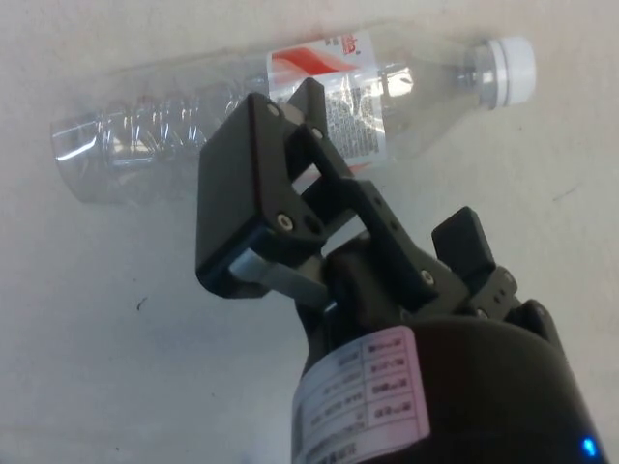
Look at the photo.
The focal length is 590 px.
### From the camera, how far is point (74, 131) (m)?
approximately 0.268 m

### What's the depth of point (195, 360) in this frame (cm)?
approximately 48.0 cm

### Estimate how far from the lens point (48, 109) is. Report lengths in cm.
approximately 32.4 cm

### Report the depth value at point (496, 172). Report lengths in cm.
approximately 36.5 cm

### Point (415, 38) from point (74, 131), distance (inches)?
approximately 6.9 in

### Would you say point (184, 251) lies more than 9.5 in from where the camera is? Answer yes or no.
yes

